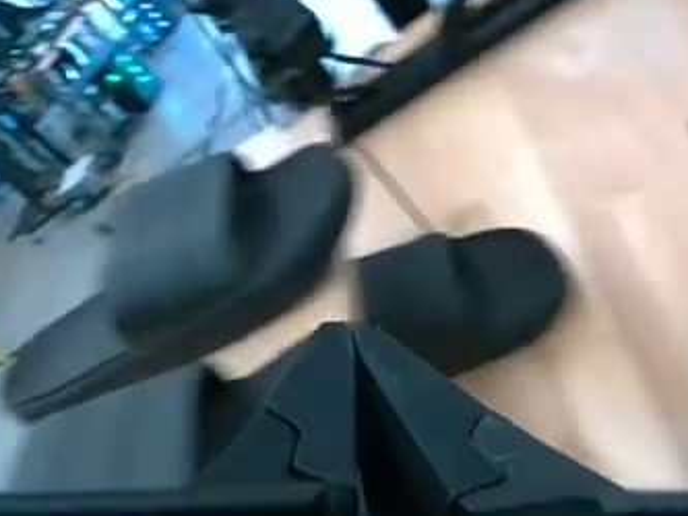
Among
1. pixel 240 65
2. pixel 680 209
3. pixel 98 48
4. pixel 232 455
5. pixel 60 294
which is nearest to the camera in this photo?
pixel 232 455

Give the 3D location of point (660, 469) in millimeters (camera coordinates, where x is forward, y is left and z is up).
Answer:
(326, -145, -98)

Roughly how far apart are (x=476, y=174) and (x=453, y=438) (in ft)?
1.684

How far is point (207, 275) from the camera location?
1.012 feet

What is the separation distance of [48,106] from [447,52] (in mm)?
4908

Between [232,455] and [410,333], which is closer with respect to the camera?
[232,455]

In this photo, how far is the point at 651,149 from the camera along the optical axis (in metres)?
0.460

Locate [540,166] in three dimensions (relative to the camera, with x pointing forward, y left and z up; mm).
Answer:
(520, -148, 70)

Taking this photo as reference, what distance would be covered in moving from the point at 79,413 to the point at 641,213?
0.351m

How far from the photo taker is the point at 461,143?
609 mm

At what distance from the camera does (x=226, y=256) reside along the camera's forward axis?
1.009ft

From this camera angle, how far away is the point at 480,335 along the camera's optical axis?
0.411m

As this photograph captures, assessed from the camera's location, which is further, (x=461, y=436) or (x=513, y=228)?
(x=513, y=228)

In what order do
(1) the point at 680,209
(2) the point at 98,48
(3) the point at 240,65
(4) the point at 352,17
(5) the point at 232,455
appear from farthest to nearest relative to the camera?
(2) the point at 98,48 > (4) the point at 352,17 > (3) the point at 240,65 > (1) the point at 680,209 > (5) the point at 232,455

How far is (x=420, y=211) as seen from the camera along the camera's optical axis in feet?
1.899

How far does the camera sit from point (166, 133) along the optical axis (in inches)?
180.47

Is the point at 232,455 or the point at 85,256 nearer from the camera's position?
the point at 232,455

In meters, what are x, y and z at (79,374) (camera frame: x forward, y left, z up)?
(0.338, 0.137, -0.060)

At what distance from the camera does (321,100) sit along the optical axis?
0.717 m

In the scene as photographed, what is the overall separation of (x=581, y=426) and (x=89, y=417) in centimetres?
25.4

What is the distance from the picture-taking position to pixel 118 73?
16.974ft

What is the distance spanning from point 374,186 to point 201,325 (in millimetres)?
364

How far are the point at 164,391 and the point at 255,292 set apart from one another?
0.317ft
